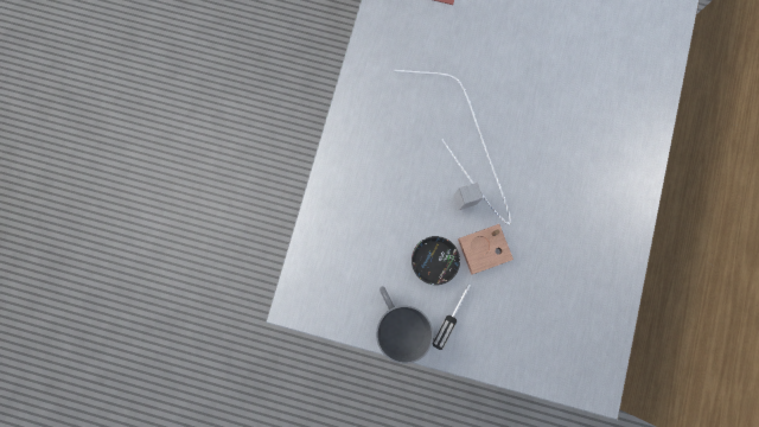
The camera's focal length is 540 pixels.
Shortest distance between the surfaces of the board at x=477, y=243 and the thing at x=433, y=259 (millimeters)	9
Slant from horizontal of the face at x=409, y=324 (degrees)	0
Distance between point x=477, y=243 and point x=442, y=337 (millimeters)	164
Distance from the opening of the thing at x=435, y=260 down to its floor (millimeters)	14
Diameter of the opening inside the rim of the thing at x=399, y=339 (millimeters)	82
